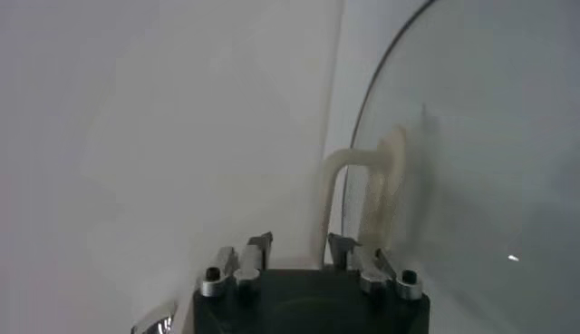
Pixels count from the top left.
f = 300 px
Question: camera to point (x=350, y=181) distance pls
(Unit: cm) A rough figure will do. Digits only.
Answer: 32

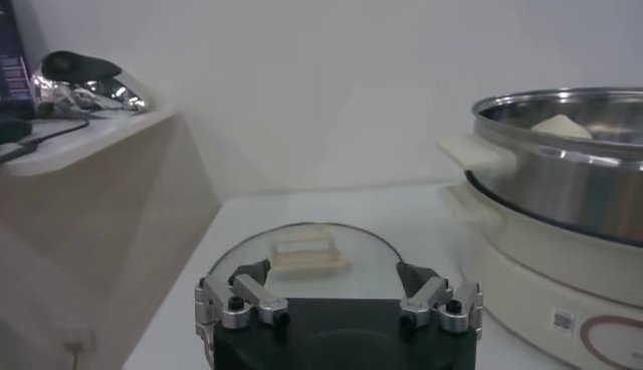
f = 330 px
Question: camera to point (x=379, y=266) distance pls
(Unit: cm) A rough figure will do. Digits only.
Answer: 47

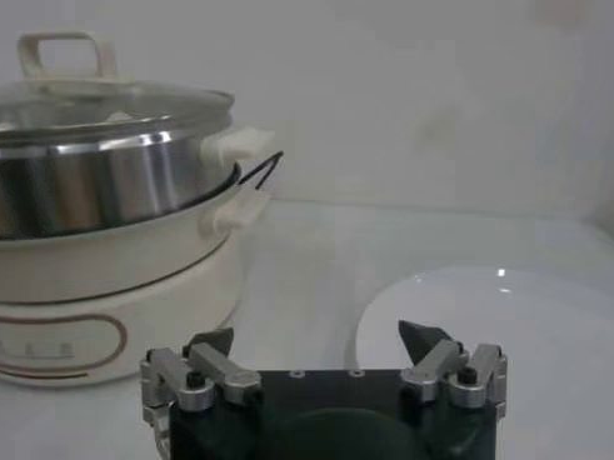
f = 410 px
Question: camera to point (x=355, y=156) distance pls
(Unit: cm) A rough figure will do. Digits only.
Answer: 72

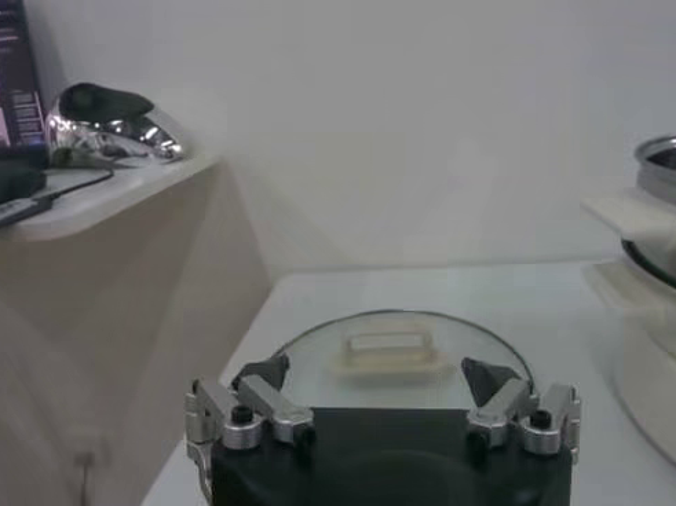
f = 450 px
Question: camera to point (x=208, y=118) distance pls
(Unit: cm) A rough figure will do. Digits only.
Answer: 68

